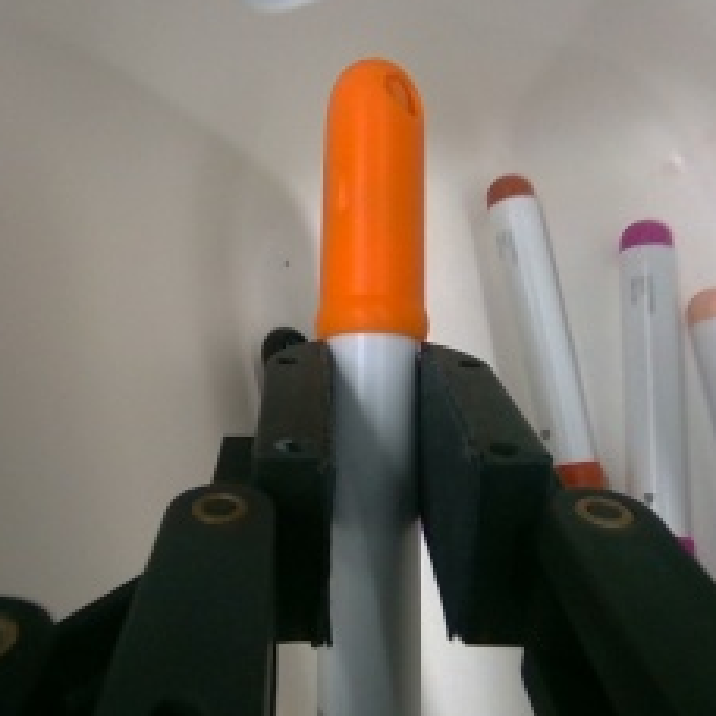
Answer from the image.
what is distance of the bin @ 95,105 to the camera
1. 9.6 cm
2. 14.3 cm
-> 2
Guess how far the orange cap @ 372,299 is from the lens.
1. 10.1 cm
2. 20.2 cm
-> 1
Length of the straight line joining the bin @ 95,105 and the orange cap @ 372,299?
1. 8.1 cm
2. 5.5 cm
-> 1
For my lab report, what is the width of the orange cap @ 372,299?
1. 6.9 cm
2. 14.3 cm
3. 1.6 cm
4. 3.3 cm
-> 3
